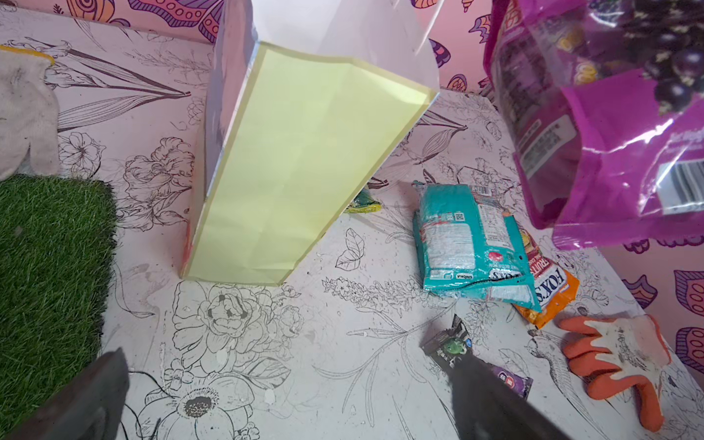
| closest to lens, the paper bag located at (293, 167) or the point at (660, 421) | paper bag located at (293, 167) |
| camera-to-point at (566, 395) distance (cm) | 52.2 |
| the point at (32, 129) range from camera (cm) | 30.4 |
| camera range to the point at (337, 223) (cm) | 47.1 |
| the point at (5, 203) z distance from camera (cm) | 26.0 |
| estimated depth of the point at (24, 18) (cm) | 36.7 |
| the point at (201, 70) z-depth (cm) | 48.7 |
